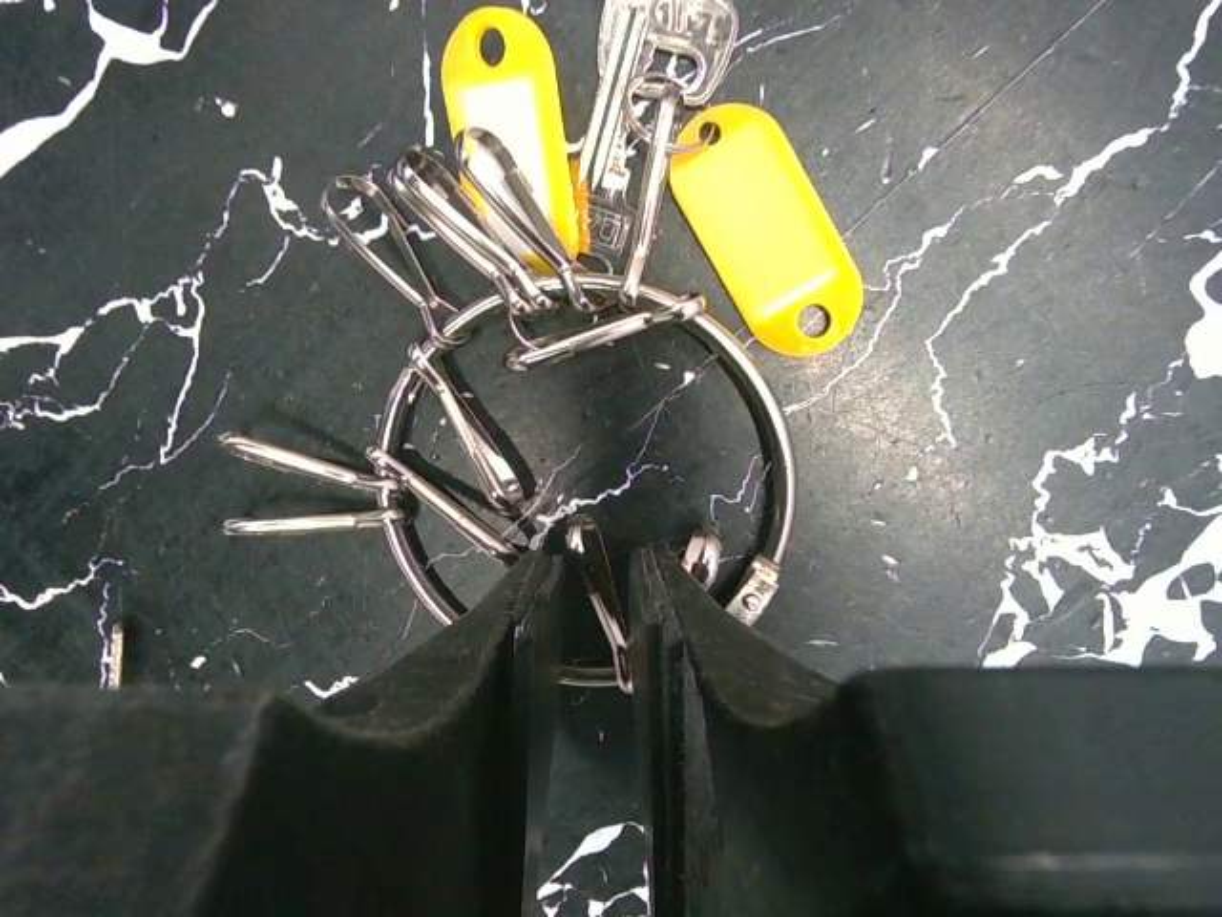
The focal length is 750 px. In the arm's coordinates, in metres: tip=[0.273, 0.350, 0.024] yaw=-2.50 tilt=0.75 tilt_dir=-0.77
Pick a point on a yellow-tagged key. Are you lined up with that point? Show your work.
Yellow-tagged key: pixel (753, 209)
Spot straight below the gripper: (575, 543)
Gap right in the image ~ 0.033 m
Gap up in the image ~ 0.065 m
Image right, in the arm's axes = (cos(yaw), sin(yaw)) = (cos(-2.50), sin(-2.50)) = (-0.801, -0.598)
Image up, in the arm's axes = (-sin(yaw), cos(yaw)) = (0.598, -0.801)
Move = gap right * image right + gap up * image up = 0.033 * (-0.801, -0.598) + 0.065 * (0.598, -0.801) = (0.012, -0.072) m
New position = tip + move = (0.273, 0.350) + (0.012, -0.072) = (0.285, 0.278) m
Distance to move = sqrt(0.012**2 + (-0.072)**2) = 0.073 m
Lined up (within 0.02 m)? 0.073 >= 0.02, so no
